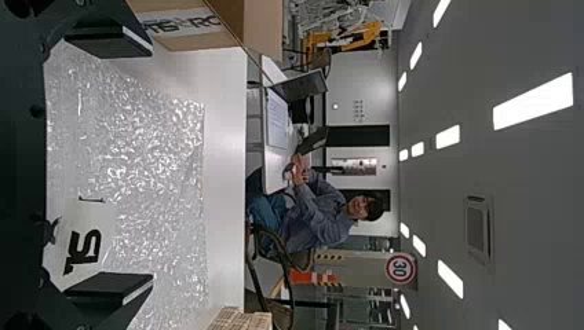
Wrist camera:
Determine whether pixel (x=474, y=161) is positioned farther from the camera than pixel (x=546, y=55). (yes/no)
yes
Determine whether pixel (x=321, y=219) is positioned farther from the camera than pixel (x=215, y=250). (yes/no)
yes
Determine whether pixel (x=327, y=33) is positioned farther from the camera than pixel (x=491, y=168). (yes/no)
yes
depth of pixel (x=94, y=250)
0.21 m
Say how far pixel (x=474, y=161) is from pixel (x=327, y=33).
4.15 m
